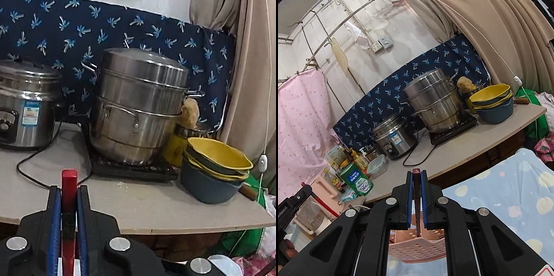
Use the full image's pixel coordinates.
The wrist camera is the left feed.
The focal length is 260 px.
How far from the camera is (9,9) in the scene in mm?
803

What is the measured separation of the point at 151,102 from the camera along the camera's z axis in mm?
711

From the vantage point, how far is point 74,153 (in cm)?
84.5

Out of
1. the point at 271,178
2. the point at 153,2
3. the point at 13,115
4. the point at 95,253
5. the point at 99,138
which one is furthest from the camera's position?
the point at 271,178

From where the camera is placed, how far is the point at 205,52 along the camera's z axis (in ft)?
3.48

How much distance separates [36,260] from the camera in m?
0.07

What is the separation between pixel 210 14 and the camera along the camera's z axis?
1.08 m

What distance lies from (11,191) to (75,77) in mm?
573

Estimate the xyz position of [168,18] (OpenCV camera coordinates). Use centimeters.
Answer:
(14.9, -48.5, 100.4)

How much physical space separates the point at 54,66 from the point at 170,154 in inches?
21.62

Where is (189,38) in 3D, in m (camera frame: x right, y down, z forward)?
(0.243, -0.418, 1.064)

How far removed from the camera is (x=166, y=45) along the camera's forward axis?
104.4 centimetres

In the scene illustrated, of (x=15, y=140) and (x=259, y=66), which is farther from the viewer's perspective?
(x=259, y=66)

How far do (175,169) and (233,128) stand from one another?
38.6 cm

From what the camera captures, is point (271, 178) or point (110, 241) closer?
point (110, 241)

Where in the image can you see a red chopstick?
(68, 189)

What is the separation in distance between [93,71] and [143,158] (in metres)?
0.43

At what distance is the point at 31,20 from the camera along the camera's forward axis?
33.24 inches
